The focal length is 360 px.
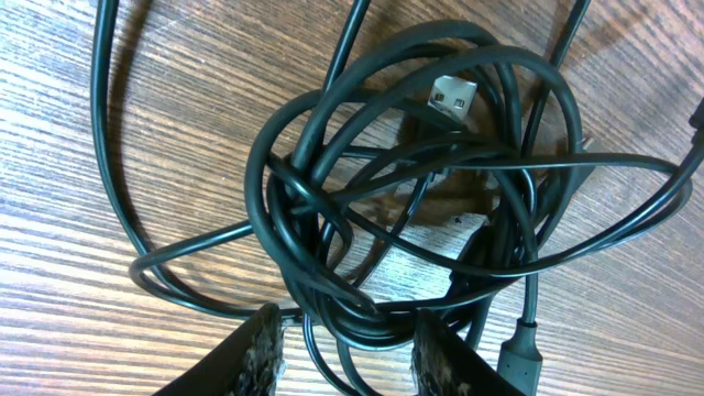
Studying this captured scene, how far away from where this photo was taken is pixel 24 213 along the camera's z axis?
0.10 metres

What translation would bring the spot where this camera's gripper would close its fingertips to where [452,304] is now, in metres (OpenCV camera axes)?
(0.034, 0.001, 0.024)

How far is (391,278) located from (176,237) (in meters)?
0.09

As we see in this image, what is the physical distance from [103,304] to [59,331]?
0.072 feet

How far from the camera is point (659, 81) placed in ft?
0.41

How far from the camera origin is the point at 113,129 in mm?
97

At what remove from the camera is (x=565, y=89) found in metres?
0.10

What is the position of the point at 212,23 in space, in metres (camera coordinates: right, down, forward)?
(-0.035, -0.044, 0.089)

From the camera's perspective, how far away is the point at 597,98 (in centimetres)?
12.4

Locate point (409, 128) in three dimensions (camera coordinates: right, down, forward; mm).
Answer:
(18, -23, 115)

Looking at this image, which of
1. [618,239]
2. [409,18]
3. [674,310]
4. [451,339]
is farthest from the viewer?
[674,310]

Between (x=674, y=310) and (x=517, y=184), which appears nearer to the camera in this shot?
(x=517, y=184)

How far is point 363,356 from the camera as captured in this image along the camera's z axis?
17.9 cm

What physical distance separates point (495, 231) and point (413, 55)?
66 millimetres

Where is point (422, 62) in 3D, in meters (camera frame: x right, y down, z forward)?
(0.020, -0.039, 0.102)

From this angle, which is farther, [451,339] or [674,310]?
[674,310]

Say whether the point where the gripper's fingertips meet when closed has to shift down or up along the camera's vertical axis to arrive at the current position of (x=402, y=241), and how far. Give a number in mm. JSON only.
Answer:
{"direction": "up", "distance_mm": 19}

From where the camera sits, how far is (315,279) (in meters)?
0.09

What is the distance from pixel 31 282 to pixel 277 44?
0.11 meters

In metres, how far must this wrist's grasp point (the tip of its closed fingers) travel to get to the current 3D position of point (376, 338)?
0.02

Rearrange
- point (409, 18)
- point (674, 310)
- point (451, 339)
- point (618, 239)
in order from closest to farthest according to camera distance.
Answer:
1. point (451, 339)
2. point (409, 18)
3. point (618, 239)
4. point (674, 310)

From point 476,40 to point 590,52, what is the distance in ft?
0.17

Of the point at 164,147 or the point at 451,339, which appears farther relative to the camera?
the point at 164,147

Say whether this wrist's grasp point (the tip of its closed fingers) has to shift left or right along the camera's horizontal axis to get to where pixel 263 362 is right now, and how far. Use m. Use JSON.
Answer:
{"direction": "left", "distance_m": 0.018}

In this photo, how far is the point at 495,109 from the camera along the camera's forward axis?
112 mm

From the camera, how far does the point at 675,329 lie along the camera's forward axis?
23.3 centimetres

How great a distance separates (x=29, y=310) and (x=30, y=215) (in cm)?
4.3
